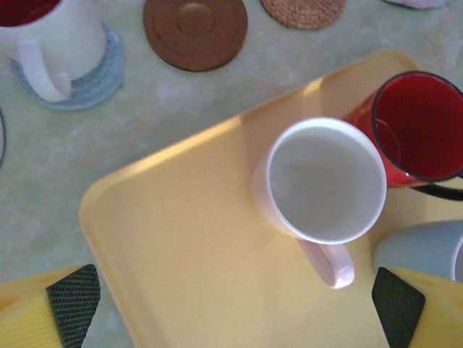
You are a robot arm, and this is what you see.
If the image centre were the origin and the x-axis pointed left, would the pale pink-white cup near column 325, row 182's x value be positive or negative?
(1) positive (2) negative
(2)

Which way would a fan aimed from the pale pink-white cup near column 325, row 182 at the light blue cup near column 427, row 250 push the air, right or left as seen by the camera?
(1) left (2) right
(2)

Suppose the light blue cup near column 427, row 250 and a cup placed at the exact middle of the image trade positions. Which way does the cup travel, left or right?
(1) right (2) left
(1)

